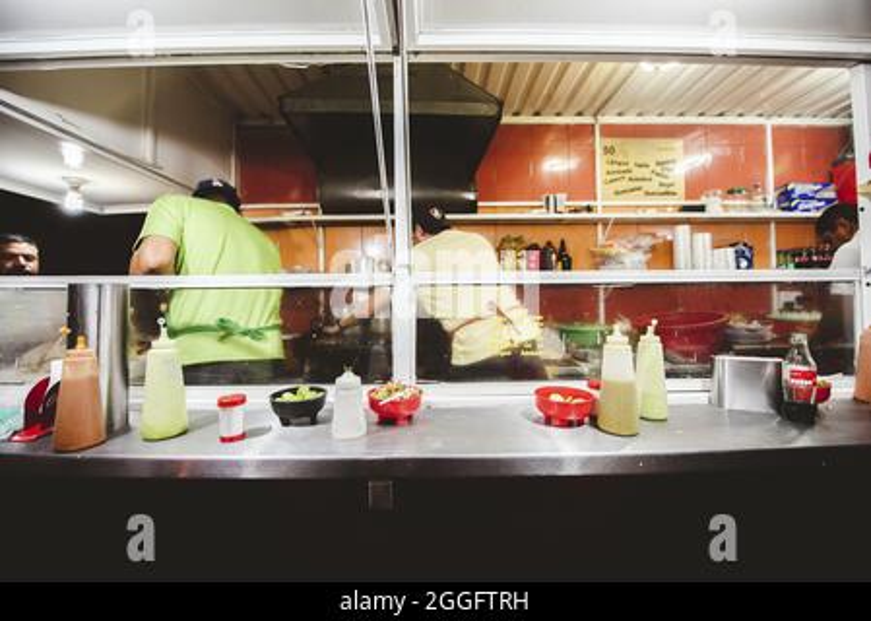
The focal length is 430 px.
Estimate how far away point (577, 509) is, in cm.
90.3
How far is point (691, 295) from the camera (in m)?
2.44
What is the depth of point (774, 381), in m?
0.92
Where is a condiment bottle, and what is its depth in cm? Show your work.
Pixel: (163, 391)
Edge pixels: (163, 319), (163, 439)
Span in the image = 439 − 319 = 120 px
Real span ≈ 22.8 cm
Distance from the camera = focal length × real span ÷ span in the image = 430 × 22.8 ÷ 120 = 81.7 cm
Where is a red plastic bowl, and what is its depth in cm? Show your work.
Pixel: (687, 334)
Edge pixels: (633, 325), (722, 338)
Span in the image = √((722 − 633)² + (338 − 325)²) = 90 px
Real span ≈ 33.4 cm
Distance from the camera = focal length × real span ÷ span in the image = 430 × 33.4 ÷ 90 = 159.6 cm
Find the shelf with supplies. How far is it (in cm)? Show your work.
Pixel: (534, 216)
Edge pixels: (247, 216), (813, 216)
Span in the image = 813 − 247 = 566 px
Real span ≈ 292.7 cm
Distance from the camera = focal length × real span ÷ span in the image = 430 × 292.7 ÷ 566 = 222.4 cm
